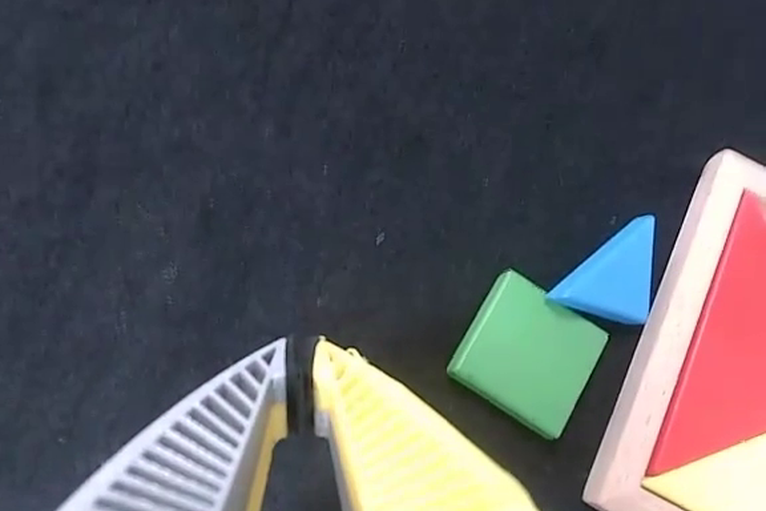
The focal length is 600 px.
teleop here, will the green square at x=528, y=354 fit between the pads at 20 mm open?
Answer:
nope
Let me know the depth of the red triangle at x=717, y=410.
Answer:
174 mm
